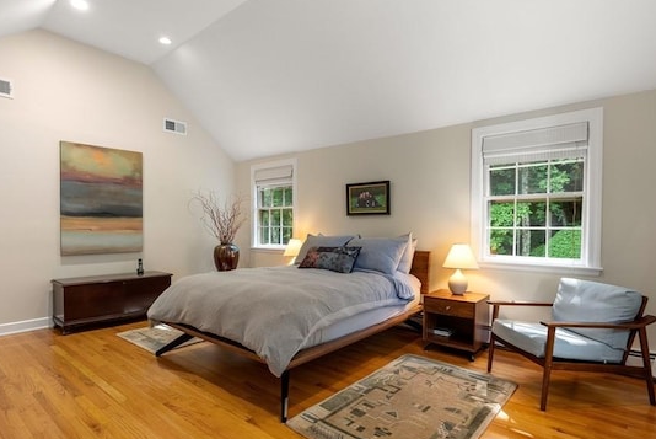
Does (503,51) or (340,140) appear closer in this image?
(503,51)

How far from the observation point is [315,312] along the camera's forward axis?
8.16ft

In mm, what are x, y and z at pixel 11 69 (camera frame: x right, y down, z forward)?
(-3448, -1627, 3924)

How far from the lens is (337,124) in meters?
4.68

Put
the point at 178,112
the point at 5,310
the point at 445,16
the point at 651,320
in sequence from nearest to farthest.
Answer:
1. the point at 651,320
2. the point at 445,16
3. the point at 5,310
4. the point at 178,112

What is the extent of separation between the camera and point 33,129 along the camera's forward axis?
4.06 meters

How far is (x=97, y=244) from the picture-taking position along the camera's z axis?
4505mm

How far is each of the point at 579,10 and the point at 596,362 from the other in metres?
2.44

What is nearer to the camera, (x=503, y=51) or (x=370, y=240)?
(x=503, y=51)

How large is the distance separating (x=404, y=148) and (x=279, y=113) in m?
1.74

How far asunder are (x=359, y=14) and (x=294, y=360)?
2909 millimetres

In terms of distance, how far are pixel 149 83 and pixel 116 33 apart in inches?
36.4

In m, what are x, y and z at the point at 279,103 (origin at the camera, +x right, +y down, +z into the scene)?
(-0.63, -1.48, 4.71)

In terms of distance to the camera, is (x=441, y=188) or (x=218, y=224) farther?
(x=218, y=224)

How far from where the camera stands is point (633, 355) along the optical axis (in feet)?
9.77

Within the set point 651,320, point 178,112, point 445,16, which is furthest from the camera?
point 178,112

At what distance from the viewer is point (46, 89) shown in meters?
4.17

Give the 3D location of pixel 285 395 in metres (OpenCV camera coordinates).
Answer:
(-0.27, 1.11, 2.22)

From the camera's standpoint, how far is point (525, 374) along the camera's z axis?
291 centimetres

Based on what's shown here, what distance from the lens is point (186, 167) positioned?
18.2 ft

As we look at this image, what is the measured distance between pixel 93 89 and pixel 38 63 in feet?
1.90

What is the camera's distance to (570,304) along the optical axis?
2.82 metres

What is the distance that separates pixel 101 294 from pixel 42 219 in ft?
3.59
